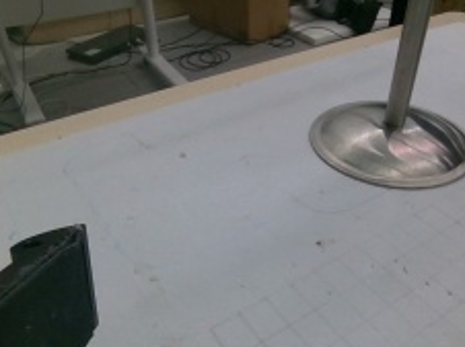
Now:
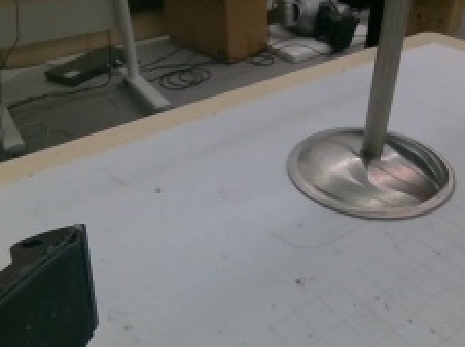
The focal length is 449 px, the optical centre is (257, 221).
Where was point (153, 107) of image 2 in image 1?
[172, 87]
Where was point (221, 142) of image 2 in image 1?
[244, 112]
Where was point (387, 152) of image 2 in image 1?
[409, 125]
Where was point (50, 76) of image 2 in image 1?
[71, 54]
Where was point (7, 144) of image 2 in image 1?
[28, 119]
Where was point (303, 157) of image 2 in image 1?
[325, 128]
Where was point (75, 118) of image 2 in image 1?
[95, 95]
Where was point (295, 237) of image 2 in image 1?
[316, 202]
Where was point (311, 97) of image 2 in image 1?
[334, 71]
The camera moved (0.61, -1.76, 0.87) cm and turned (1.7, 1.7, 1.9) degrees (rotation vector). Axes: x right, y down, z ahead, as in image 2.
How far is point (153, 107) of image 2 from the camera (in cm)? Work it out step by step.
Match in image 1: (172, 87)
Lens distortion: small
Without the rotation = (172, 87) rotated by (-1.7, -1.7, -1.9) degrees = (155, 104)
Shift in y = 104 - 107 = -3 px, too small to triangulate
Estimated depth ~ 181.9 cm
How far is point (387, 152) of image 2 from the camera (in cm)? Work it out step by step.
Match in image 1: (409, 125)
Lens distortion: small
Without the rotation = (409, 125) rotated by (-1.7, -1.7, -1.9) degrees = (390, 135)
Shift in y = 135 - 152 = -17 px
Pixels from centre = 135 - 221 = -86 px
Depth = (focal length * move down - pixels from centre * move ahead) / shift = (449 * (-1.76) - (-86) * 0.87) / (-17) = (-790.24 - (-74.82)) / (-17) = -715.42 / (-17) = 42.1 cm
